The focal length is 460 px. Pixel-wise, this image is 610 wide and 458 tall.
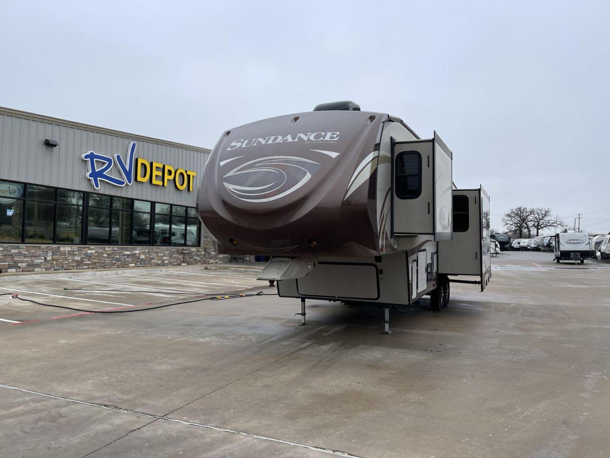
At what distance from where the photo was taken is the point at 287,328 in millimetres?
8398

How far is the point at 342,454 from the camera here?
3.46 metres

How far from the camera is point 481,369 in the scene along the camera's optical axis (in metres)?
5.77

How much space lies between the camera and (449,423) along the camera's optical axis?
4066 millimetres

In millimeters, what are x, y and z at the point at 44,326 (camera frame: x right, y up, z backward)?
(-4676, -1746, -8234)

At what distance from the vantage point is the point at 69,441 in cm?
364

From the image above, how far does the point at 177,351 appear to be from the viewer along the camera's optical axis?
656 centimetres

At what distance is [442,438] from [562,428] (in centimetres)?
110

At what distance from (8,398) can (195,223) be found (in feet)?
72.2

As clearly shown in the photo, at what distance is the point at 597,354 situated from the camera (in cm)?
659

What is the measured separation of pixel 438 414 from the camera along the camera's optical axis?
4285 mm

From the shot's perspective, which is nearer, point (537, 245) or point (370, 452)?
point (370, 452)

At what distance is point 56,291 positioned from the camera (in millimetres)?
13242

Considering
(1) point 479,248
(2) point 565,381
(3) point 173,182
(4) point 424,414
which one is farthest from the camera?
(3) point 173,182

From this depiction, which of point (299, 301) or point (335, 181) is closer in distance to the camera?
point (335, 181)

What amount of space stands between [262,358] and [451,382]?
2.48 meters

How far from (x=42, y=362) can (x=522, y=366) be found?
20.4 feet

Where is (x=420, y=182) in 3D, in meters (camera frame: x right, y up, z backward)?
(1.66, 0.67, -6.61)

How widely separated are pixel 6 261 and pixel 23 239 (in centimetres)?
108

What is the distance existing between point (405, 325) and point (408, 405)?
4.37m

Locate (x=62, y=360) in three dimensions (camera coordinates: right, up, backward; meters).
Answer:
(-3.17, -1.72, -6.01)

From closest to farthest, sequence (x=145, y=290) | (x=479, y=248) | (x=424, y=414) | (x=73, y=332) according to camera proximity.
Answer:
(x=424, y=414) < (x=73, y=332) < (x=479, y=248) < (x=145, y=290)

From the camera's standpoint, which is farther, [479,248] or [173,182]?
[173,182]
